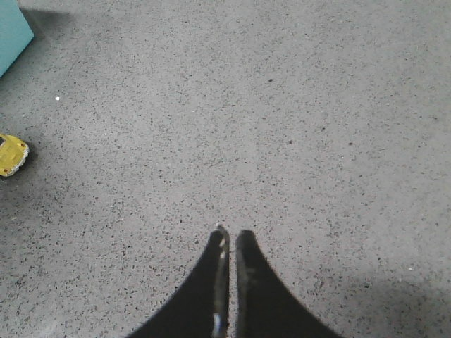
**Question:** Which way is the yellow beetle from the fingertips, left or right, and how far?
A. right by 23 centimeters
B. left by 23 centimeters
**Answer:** B

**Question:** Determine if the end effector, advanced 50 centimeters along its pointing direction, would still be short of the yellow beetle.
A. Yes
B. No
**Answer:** B

